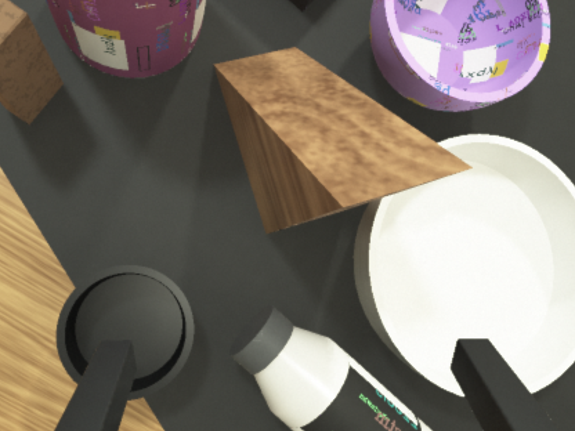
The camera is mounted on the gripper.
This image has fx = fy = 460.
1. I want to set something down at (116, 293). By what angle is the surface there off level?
0 deg
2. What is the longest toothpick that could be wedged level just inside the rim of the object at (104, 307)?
2.0 inches
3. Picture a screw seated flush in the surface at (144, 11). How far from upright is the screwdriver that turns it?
90 deg
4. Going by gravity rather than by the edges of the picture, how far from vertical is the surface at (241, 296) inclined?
90 deg
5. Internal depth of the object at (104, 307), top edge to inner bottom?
0.8 inches
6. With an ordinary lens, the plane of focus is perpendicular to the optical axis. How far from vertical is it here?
73 deg
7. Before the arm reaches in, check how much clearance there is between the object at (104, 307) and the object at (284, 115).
2.1 inches
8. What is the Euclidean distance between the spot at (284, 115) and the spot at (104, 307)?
4.8 inches
